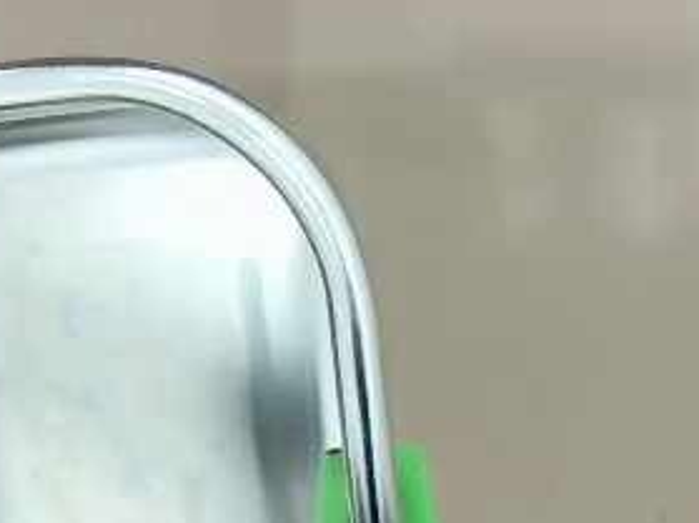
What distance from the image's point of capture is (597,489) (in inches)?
11.93

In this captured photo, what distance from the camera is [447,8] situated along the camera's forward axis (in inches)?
11.88

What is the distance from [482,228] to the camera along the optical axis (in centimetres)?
30.5

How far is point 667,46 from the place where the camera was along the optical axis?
0.287m

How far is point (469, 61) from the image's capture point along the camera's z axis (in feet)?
0.989

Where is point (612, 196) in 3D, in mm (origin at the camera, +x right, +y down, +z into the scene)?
(87, -22, 295)

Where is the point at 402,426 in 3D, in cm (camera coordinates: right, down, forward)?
(1.8, 5.8, 31.6)

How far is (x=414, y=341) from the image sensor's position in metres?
0.313

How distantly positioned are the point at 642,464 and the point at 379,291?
0.110 metres

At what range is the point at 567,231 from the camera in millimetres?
299

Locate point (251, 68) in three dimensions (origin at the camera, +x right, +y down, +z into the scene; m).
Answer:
(-0.035, -0.068, 0.318)

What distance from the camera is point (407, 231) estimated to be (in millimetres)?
310

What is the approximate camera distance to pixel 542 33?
29.5cm
